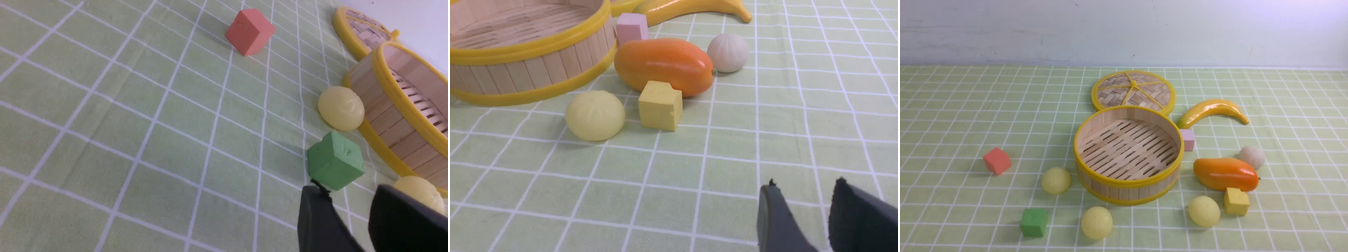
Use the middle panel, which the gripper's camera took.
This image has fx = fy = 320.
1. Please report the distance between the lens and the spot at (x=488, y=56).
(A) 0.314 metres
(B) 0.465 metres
(A) 0.314 metres
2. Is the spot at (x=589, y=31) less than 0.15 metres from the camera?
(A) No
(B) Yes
(A) No
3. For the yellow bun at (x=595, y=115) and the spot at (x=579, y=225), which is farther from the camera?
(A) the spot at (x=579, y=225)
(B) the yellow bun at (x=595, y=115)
(B) the yellow bun at (x=595, y=115)
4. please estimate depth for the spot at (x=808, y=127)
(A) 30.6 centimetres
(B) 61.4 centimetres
(A) 30.6 centimetres
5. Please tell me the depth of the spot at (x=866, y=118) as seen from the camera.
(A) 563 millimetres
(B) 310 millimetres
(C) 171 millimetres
(B) 310 millimetres
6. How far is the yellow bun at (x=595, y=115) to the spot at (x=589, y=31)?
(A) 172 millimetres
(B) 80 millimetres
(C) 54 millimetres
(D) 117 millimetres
(D) 117 millimetres
